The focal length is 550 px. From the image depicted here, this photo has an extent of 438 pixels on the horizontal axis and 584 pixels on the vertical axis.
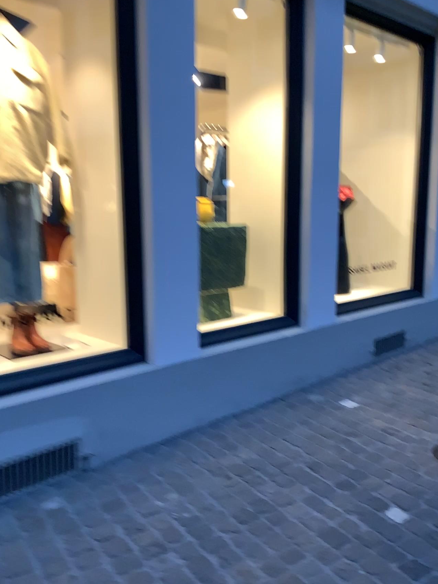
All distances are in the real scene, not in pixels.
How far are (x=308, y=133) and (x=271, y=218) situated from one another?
628mm

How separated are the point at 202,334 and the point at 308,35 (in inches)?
77.9

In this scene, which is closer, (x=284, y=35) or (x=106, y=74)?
(x=106, y=74)

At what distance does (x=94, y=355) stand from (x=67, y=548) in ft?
3.46

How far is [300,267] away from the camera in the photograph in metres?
3.65

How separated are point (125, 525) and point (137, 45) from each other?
217 cm

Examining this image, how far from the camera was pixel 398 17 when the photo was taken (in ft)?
13.3

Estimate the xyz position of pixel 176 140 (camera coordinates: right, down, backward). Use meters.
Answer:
(-0.21, -0.76, -2.75)

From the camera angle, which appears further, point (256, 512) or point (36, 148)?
point (36, 148)

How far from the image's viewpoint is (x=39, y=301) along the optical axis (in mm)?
3057

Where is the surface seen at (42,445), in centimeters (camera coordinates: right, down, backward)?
(-77, 67, -239)

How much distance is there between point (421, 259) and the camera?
4.80 m

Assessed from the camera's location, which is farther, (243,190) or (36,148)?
(243,190)

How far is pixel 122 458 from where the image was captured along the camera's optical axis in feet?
8.84

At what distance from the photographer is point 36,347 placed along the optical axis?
2.86 m

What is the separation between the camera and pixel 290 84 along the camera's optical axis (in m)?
3.58

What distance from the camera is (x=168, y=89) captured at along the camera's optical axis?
106 inches

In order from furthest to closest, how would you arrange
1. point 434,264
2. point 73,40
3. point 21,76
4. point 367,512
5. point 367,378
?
point 434,264 > point 367,378 > point 73,40 > point 21,76 > point 367,512

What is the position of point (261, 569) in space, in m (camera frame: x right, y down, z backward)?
(0.15, 0.96, -1.91)

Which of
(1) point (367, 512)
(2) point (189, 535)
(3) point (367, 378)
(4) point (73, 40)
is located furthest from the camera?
(3) point (367, 378)

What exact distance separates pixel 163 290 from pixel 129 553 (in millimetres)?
1260

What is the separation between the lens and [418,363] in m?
4.18

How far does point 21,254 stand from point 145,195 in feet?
2.60
